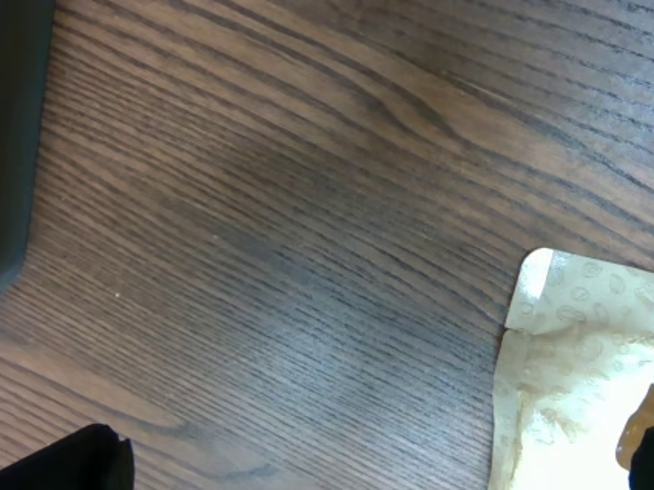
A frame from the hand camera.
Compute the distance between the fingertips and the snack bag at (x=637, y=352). Around 0.106m.
